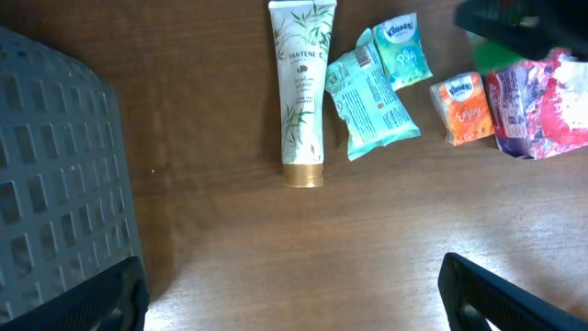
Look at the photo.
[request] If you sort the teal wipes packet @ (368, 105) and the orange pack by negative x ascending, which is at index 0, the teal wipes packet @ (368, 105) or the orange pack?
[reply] the orange pack
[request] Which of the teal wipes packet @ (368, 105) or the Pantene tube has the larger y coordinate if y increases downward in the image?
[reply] the teal wipes packet
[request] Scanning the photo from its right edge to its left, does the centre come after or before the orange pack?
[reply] after
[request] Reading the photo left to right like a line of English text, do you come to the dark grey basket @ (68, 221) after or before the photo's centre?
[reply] before
